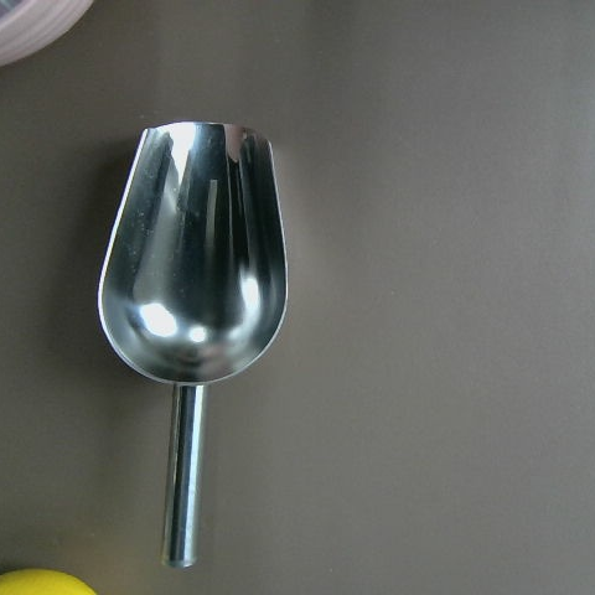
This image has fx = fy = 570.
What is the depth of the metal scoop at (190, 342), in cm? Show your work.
Physical size ≈ 8.2 cm
Edges: (99, 318), (255, 360)
Apparent size = √((255 − 99)² + (360 − 318)²) = 162 px
Distance from the camera = focal length × physical size ÷ apparent size = 570 × 8.2 ÷ 162 = 28.9 cm
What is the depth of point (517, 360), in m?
0.354
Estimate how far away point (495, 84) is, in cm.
33.9
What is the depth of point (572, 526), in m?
0.365
